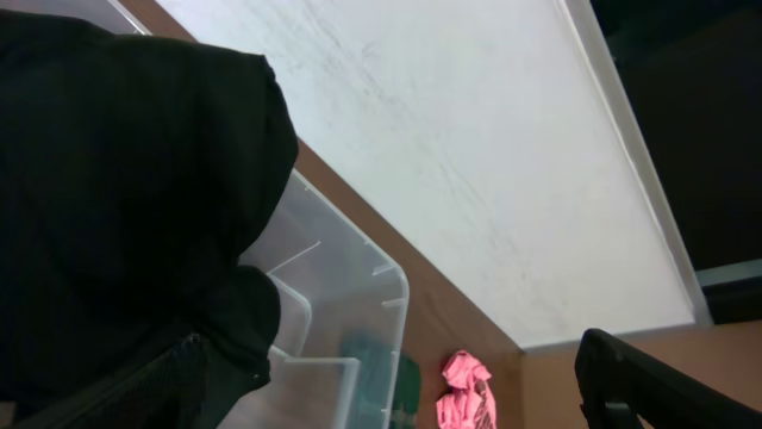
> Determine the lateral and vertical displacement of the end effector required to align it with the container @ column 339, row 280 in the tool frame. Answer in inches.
left: 1.8; down: 6.9
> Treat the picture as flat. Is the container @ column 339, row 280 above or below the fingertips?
above
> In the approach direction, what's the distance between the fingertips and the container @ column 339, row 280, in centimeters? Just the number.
27.3
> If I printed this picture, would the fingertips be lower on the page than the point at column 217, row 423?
no
